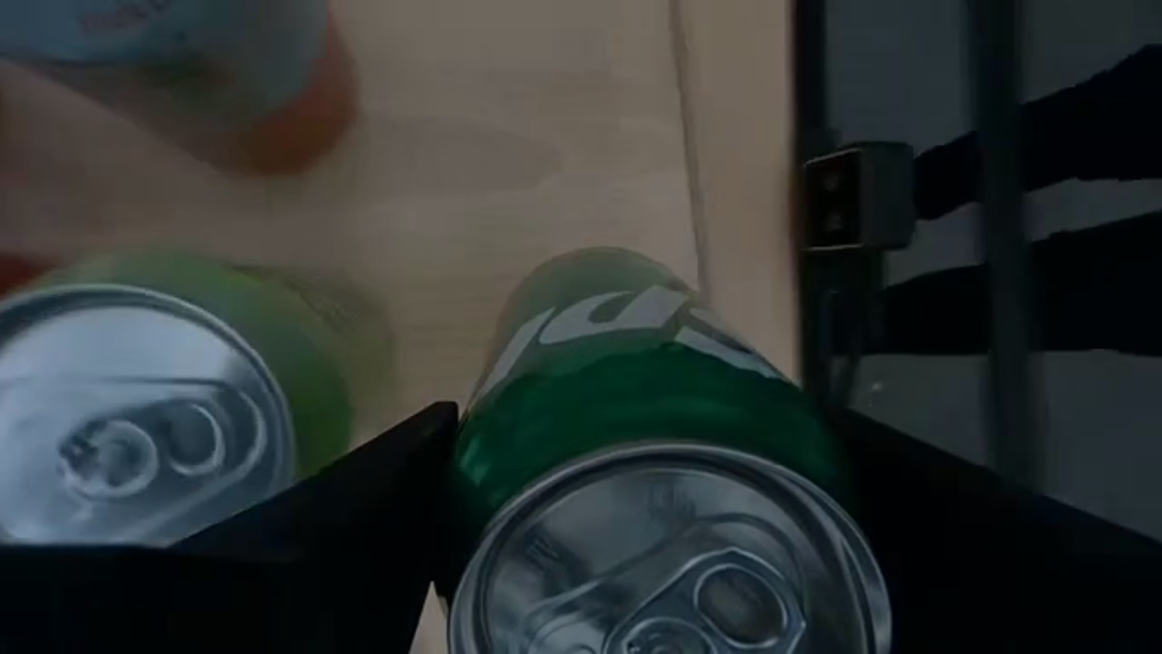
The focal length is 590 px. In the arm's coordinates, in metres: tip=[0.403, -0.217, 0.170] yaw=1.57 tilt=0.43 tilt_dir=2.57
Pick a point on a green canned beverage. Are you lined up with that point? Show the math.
Green canned beverage: pixel (634, 380)
Spot straight below the gripper: (639, 435)
Gap right in the picture ≈ -0.010 m
Gap up in the picture ≈ 0.012 m
Picture right, in the arm's axes = (cos(yaw), sin(yaw)) = (cos(1.57), sin(1.57)) = (0.001, 1.000)
Picture up, in the arm's axes = (-sin(yaw), cos(yaw)) = (-1.000, 0.001)
Move = gap right × picture right + gap up × picture up = -0.010 × (0.001, 1.000) + 0.012 × (-1.000, 0.001) = (-0.012, -0.010) m
Target = tip + move = (0.403, -0.217) + (-0.012, -0.010) = (0.391, -0.227) m
Length of the move = √((-0.012)² + (-0.010)²) = 0.016 m
Lined up (within 0.02 m)? 0.016 < 0.02, so yes
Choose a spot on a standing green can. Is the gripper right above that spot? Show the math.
Standing green can: pixel (126, 427)
Spot straight below the gripper: (639, 435)
Gap right in the picture ≈ -0.084 m
Gap up in the picture ≈ 0.004 m
Picture right, in the arm's axes = (cos(yaw), sin(yaw)) = (cos(1.57), sin(1.57)) = (0.001, 1.000)
Picture up, in the arm's axes = (-sin(yaw), cos(yaw)) = (-1.000, 0.001)
Move = gap right × picture right + gap up × picture up = -0.084 × (0.001, 1.000) + 0.004 × (-1.000, 0.001) = (-0.004, -0.084) m
Target = tip + move = (0.403, -0.217) + (-0.004, -0.084) = (0.399, -0.301) m
Length of the move = √((-0.004)² + (-0.084)²) = 0.084 m
Lined up (within 0.02 m)? 0.084 ≥ 0.02, so no
